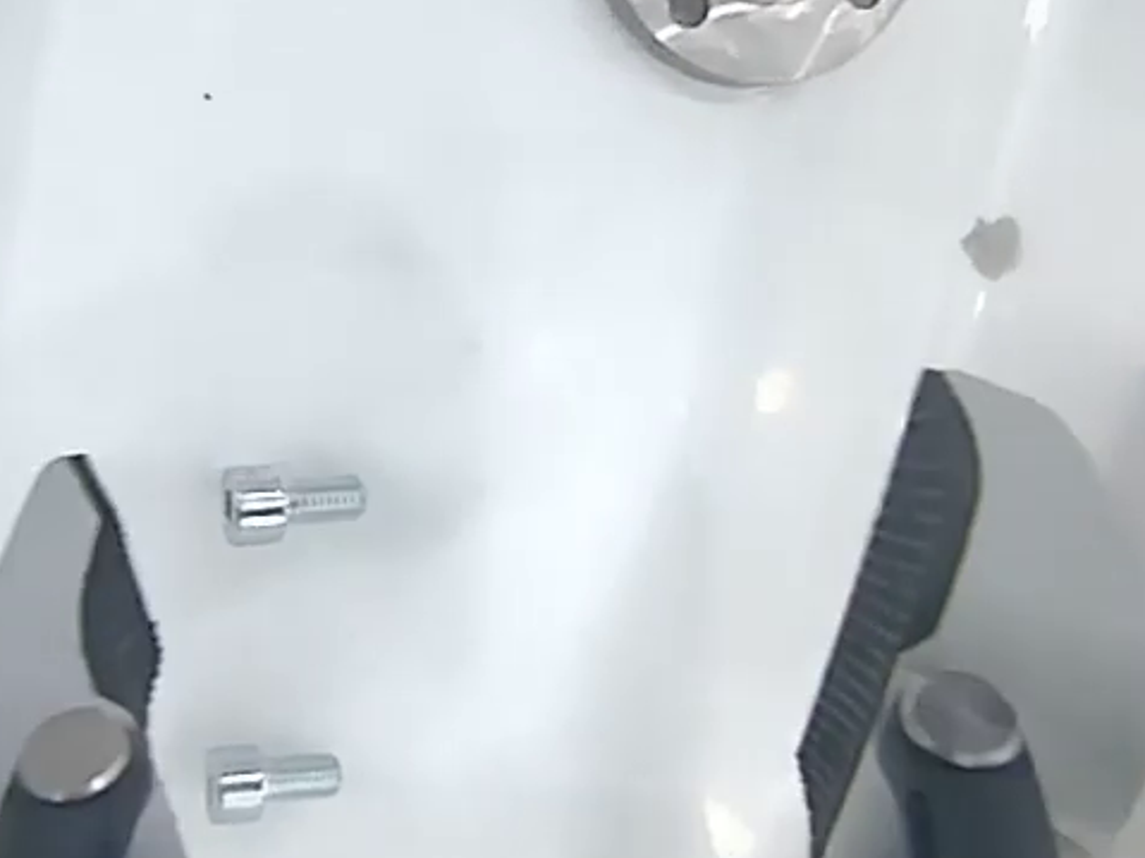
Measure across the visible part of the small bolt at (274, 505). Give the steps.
Physical size ≈ 2.3 cm
Endpoints: (223, 505), (366, 505)
Apparent size = 366 - 223 = 143 px
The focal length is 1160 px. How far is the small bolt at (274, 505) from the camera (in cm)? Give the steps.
Depth = focal length · physical size / apparent size = 1160 · 2.3 / 143 = 18.7 cm
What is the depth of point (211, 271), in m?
0.184
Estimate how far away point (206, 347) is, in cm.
18.6
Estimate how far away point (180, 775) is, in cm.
19.9
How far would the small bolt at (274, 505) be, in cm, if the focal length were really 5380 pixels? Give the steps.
Depth = focal length · physical size / apparent size = 5380 · 2.3 / 143 = 86.5 cm
